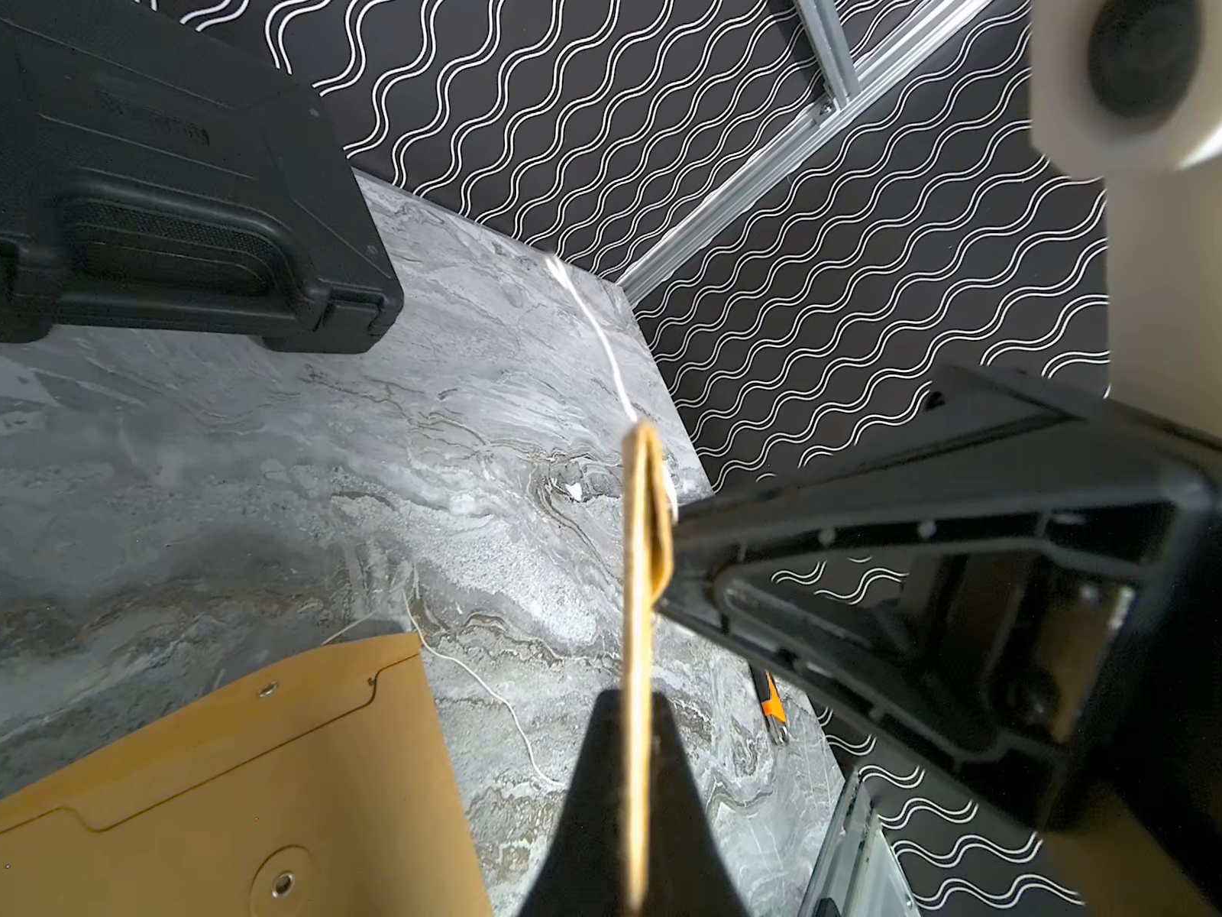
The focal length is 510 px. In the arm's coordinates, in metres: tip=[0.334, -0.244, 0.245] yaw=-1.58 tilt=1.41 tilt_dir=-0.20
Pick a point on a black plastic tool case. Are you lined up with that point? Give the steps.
Black plastic tool case: pixel (138, 189)
Where the gripper would land if lowered straight down: (191, 897)
Offset right in the image ≈ -0.170 m
Offset up in the image ≈ 0.203 m
Image right, in the arm's axes = (cos(yaw), sin(yaw)) = (cos(-1.58), sin(-1.58)) = (-0.009, -1.000)
Image up, in the arm's axes = (-sin(yaw), cos(yaw)) = (1.000, -0.009)
Move = offset right · image right + offset up · image up = -0.170 · (-0.009, -1.000) + 0.203 · (1.000, -0.009) = (0.205, 0.168) m
Goal = tip + move = (0.334, -0.244) + (0.205, 0.168) = (0.539, -0.076) m
Length of the move = √(0.205² + 0.168²) = 0.265 m
Lined up (within 0.02 m)? 0.265 ≥ 0.02, so no
